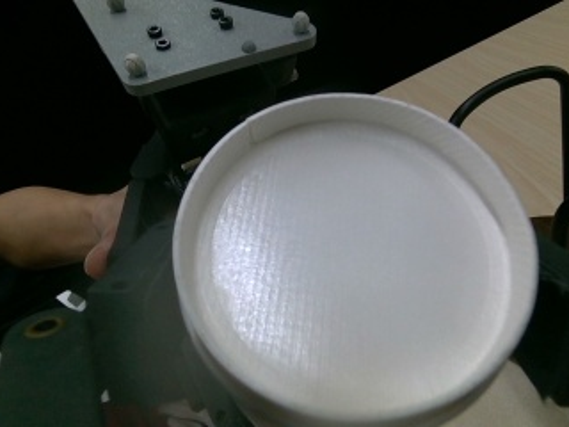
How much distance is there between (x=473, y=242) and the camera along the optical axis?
0.07 metres

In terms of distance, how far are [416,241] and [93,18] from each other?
0.14 meters

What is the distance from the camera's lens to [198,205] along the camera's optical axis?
74 millimetres

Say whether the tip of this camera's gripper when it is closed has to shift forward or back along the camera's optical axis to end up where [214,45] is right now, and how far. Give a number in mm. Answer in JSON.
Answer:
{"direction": "forward", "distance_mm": 22}

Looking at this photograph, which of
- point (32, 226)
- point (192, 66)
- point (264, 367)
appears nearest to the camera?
point (264, 367)

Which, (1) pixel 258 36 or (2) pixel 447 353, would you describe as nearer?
(2) pixel 447 353

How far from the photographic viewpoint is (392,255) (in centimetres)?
7.1

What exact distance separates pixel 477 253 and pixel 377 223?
20 mm

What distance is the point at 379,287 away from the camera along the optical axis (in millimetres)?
69

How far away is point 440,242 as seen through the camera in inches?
2.85

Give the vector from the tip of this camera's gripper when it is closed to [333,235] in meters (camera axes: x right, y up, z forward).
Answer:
(-0.004, 0.004, -0.039)

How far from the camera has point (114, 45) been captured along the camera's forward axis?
0.432ft

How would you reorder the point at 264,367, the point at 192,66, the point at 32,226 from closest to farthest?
1. the point at 264,367
2. the point at 192,66
3. the point at 32,226

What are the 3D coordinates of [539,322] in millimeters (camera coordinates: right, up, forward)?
(49, -21, 71)

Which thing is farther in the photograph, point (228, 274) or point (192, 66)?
point (192, 66)

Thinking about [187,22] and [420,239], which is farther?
[187,22]

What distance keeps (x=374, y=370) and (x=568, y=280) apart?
0.04m

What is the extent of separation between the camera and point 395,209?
75 millimetres

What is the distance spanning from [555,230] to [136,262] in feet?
0.48

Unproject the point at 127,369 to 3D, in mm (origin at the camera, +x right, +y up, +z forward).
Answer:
(-26, -25, 64)

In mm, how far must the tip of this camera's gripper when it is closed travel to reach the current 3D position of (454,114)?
123

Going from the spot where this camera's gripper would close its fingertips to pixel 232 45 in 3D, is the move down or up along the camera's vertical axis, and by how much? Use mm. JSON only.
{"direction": "up", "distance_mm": 67}

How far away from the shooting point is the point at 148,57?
13.0 cm

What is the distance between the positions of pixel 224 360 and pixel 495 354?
0.04 metres

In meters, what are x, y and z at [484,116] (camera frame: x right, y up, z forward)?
(0.204, 0.099, 0.384)

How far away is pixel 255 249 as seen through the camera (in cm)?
7.2
